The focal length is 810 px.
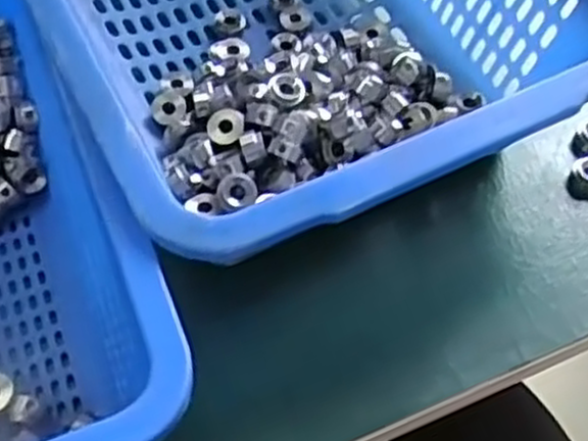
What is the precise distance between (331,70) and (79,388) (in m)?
0.22

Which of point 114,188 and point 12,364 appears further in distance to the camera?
point 12,364

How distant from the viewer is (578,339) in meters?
0.41

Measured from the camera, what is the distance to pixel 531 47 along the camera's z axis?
452mm

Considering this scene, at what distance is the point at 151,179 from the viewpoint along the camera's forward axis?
327mm

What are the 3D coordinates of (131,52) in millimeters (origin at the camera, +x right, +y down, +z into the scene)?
(-100, -103, 498)

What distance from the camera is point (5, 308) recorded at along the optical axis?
0.41 m

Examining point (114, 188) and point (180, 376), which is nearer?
point (180, 376)

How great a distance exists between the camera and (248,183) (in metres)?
0.40

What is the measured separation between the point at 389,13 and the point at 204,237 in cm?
27.7

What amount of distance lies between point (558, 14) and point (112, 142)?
0.815ft

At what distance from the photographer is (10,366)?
392 mm

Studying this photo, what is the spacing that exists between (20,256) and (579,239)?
29.7 centimetres

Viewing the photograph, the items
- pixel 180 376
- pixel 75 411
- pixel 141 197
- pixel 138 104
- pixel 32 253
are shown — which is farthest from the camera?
pixel 138 104

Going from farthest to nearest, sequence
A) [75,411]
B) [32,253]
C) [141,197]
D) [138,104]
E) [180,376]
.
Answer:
1. [138,104]
2. [32,253]
3. [75,411]
4. [141,197]
5. [180,376]

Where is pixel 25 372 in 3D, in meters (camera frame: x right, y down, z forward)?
(-0.128, 0.072, 0.390)

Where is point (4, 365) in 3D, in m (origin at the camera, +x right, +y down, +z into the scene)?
(-0.138, 0.069, 0.392)

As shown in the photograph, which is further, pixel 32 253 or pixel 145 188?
pixel 32 253

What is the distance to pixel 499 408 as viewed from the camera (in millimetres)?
570

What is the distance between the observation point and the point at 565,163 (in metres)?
0.47

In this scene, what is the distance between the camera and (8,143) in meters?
0.43

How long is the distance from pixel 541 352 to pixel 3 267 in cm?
27.7
